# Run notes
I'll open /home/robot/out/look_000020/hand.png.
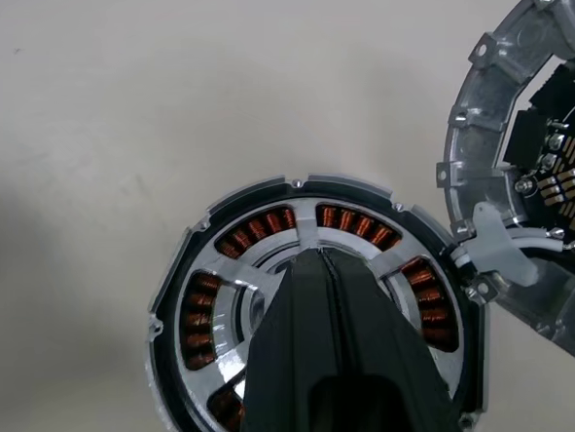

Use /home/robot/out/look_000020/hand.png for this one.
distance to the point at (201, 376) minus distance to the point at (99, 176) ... -70 mm
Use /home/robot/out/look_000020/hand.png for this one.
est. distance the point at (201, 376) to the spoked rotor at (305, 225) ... 50 mm
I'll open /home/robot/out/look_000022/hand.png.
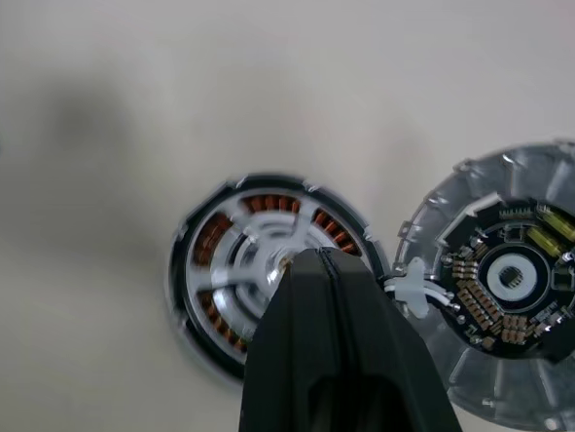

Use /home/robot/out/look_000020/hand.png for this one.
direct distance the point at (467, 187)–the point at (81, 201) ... 148 mm
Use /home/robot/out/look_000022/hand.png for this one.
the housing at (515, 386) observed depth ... 119 mm
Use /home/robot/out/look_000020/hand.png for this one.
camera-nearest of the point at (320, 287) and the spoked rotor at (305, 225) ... the point at (320, 287)
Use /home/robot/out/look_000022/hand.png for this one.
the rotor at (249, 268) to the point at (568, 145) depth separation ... 30 mm
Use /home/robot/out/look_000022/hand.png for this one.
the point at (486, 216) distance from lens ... 140 mm
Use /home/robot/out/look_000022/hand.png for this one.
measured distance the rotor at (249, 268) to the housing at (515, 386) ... 97 mm
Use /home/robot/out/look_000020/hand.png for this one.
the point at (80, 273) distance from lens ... 150 mm
